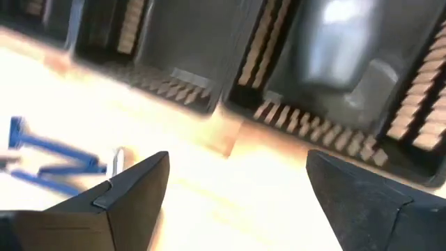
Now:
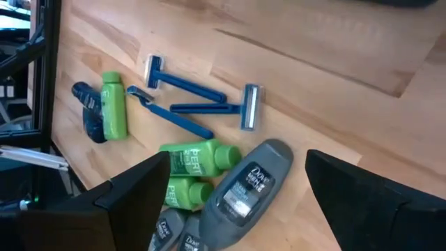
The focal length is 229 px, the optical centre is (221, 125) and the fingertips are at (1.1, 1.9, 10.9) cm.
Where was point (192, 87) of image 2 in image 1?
[60, 148]
